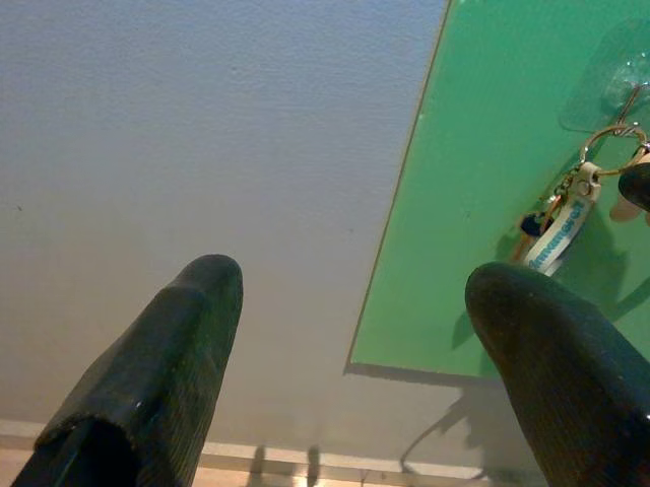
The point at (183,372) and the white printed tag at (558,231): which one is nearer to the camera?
The point at (183,372).
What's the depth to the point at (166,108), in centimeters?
24.8 cm.
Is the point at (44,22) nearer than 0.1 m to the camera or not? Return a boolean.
False
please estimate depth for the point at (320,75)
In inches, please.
8.9 in.
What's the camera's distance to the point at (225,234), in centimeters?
32.6 cm.
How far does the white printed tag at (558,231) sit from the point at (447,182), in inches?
2.9 in.
